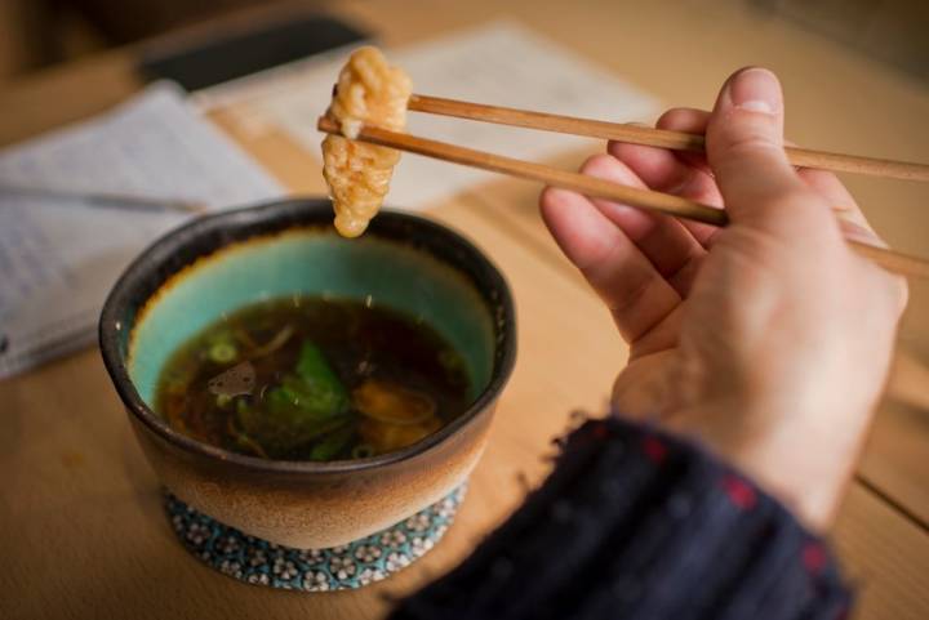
[request] How far is the pair of chopsticks from where the picture was taken?
[reply] Approx. 14.6 in
[request] Quick one: depth of the tempura piece?
[reply] Approx. 15.9 in
[request] Estimate depth: the green leafy vegetable at <297, 406>.
[reply] Approx. 16.8 in
[request] i need the depth for the dark object on table
[reply] Approx. 27.4 in
[request] depth from camera for the blue and white beaded trivet
[reply] Approx. 15.8 in
[request] Can you see whether the surface at <850, 111> or the surface at <310, 406> is farther from the camera?
[reply] The surface at <850, 111>
[request] In this picture, how far from the camera is the surface at <179, 407>?
[reply] Approx. 16.5 in
